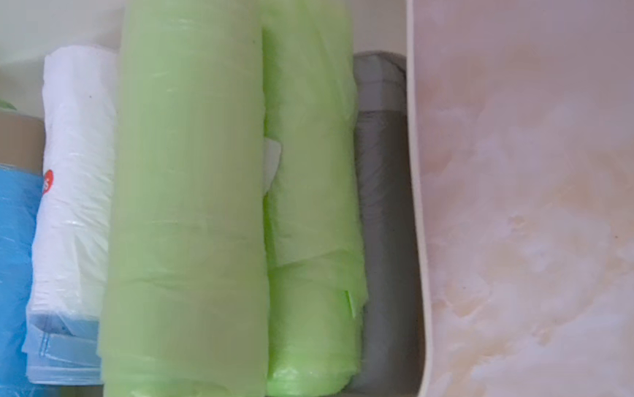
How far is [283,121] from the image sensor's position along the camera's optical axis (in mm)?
191

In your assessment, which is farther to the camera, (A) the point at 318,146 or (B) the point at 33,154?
(B) the point at 33,154

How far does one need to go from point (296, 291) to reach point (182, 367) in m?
0.052

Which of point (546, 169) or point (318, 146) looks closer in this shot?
point (318, 146)

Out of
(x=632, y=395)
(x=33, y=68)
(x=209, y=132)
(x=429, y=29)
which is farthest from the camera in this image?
(x=33, y=68)

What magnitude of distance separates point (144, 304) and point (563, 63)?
0.750ft

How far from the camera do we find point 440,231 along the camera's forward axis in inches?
9.99

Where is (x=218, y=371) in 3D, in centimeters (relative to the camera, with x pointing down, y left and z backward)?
(4.8, 2.9, -13.9)

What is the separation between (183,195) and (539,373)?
17.8cm

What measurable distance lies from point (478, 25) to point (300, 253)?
170 millimetres

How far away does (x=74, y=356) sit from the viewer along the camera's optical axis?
0.199 metres

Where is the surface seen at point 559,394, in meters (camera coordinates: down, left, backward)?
(0.085, -0.111, -0.218)

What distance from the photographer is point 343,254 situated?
0.181 meters

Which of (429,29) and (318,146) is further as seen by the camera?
(429,29)

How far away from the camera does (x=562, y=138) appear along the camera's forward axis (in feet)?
0.822

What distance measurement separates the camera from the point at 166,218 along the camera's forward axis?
14.8 centimetres

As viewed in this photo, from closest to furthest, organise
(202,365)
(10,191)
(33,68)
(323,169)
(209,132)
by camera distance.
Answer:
(202,365)
(209,132)
(323,169)
(10,191)
(33,68)

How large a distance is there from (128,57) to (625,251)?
222mm

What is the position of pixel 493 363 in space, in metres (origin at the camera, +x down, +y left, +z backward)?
(0.074, -0.084, -0.229)

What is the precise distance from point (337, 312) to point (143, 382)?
0.072 m

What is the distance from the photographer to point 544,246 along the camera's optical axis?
238mm

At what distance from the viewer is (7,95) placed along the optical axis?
356mm

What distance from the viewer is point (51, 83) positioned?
23.5 centimetres
